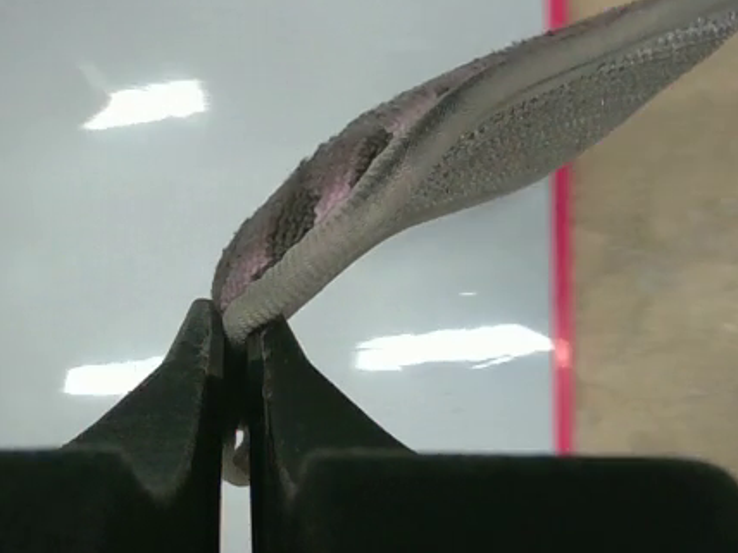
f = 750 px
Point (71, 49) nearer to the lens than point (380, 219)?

no

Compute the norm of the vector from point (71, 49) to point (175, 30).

4.0 centimeters

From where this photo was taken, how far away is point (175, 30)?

25.7 centimeters

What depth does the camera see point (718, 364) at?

28.4 centimeters

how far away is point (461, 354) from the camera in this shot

28.3 centimeters

